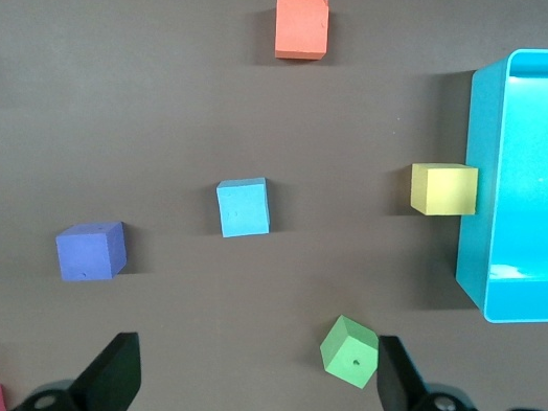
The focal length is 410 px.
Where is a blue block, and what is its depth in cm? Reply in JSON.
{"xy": [244, 206], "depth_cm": 49.4}
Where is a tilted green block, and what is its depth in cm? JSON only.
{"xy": [350, 351], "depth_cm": 53.5}
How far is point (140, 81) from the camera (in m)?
0.516
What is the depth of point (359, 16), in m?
0.513
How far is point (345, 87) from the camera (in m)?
0.529
